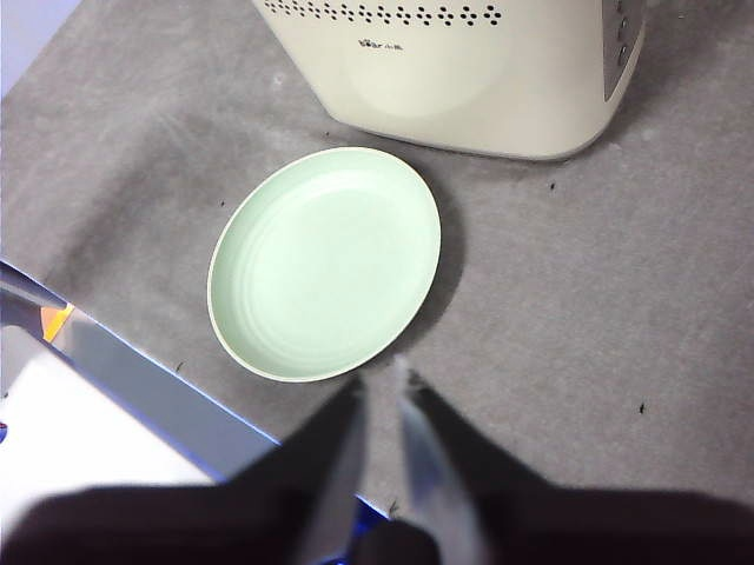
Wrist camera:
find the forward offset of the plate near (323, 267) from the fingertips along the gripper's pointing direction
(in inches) ~11.3 inches.
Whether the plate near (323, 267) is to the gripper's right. No.
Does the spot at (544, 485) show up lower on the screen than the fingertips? Yes.
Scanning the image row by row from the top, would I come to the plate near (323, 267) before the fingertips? Yes.
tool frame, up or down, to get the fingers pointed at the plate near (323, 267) Down.
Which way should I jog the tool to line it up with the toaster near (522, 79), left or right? Right.
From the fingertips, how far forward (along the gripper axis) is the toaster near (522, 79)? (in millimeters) ~224 millimeters.
